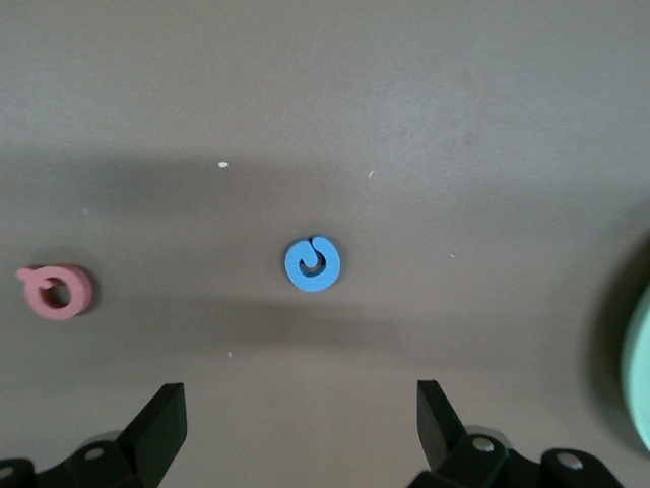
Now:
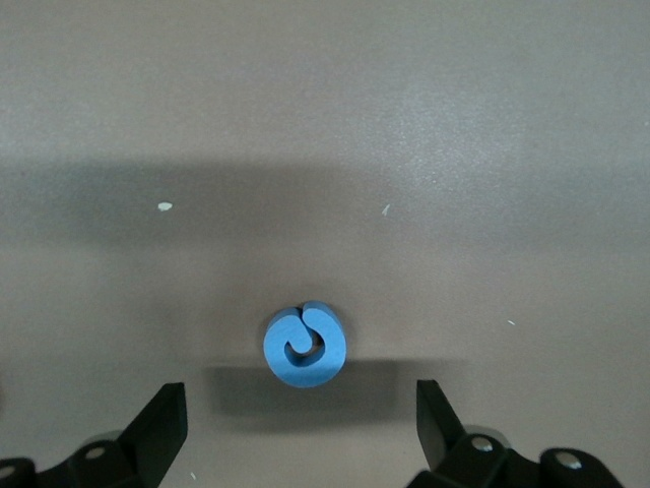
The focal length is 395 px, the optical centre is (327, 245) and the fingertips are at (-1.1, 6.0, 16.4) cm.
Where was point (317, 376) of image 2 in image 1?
[319, 284]
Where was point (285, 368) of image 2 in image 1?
[299, 277]
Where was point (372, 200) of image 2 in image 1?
[361, 167]
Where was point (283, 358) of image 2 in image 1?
[298, 270]
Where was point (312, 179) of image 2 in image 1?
[322, 150]
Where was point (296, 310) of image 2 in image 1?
[307, 239]
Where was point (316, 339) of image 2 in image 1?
[320, 258]
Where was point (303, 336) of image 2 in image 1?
[312, 255]
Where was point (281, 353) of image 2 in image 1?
[297, 267]
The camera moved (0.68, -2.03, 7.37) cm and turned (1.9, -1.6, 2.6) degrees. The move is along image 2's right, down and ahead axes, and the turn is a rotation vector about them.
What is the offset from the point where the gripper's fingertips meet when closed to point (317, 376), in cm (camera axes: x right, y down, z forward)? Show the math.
In image 1: (319, 284)
Lens distortion: small
With the camera's turn undone = (319, 284) rotated by (-1.9, 1.6, -2.6) degrees = (332, 297)
Shift in y = 297 − 376 = -79 px
Pixels from centre = 297 − 245 = 52 px
Depth = (focal length × move down − pixels from centre × move ahead) / shift = (395 × (-2.03) − 52 × 7.37) / (-79) = (-801.85 − 383.24) / (-79) = -1185.09 / (-79) = 15.0 cm
Right of the camera = (x − centre x) × depth / focal length = (317 − 327) × 15.0 / 395 = -0.4 cm
Down from the camera = (y − centre y) × depth / focal length = (376 − 245) × 15.0 / 395 = 5.0 cm
Offset = (right, down, depth) − fingertips = (-0.4, 5.0, 15.0) − (-1.1, 6.0, 16.4) = (0.7, -1.0, -1.4) cm
Between the fingers? maybe
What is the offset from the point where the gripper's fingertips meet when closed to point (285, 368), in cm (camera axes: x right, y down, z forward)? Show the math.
In image 1: (299, 277)
Lens distortion: small
With the camera's turn undone = (299, 277) rotated by (-1.9, 1.6, -2.6) degrees = (312, 291)
Shift in y = 291 − 368 = -77 px
Pixels from centre = 291 − 245 = 46 px
Depth = (focal length × move down − pixels from centre × move ahead) / shift = (395 × (-2.03) − 46 × 7.37) / (-77) = (-801.85 − 339.02) / (-77) = -1140.87 / (-77) = 14.8 cm
Right of the camera = (x − centre x) × depth / focal length = (285 − 327) × 14.8 / 395 = -1.6 cm
Down from the camera = (y − centre y) × depth / focal length = (368 − 245) × 14.8 / 395 = 4.6 cm
Offset = (right, down, depth) − fingertips = (-1.6, 4.6, 14.8) − (-1.1, 6.0, 16.4) = (-0.5, -1.4, -1.6) cm
Between the fingers? maybe
